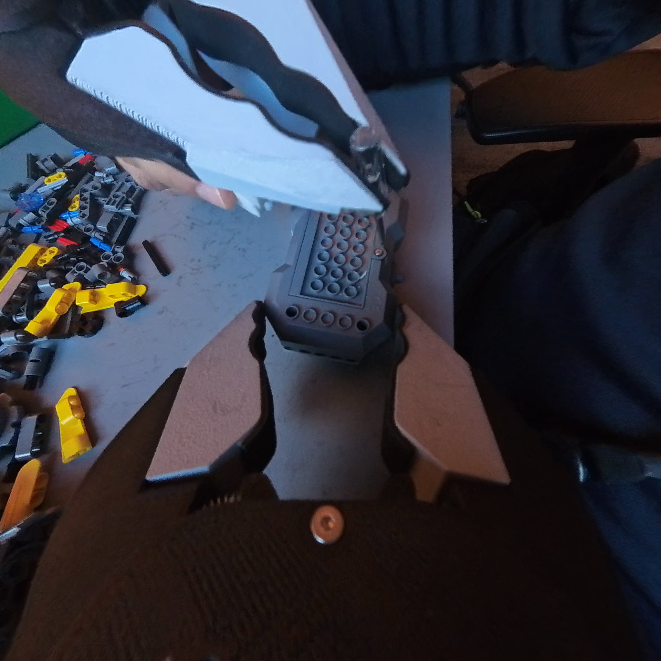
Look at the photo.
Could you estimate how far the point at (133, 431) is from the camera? 70 millimeters
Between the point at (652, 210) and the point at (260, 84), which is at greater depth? the point at (652, 210)
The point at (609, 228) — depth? 163 millimeters
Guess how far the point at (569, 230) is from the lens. 185 millimeters
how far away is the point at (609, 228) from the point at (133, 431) 248 millimeters
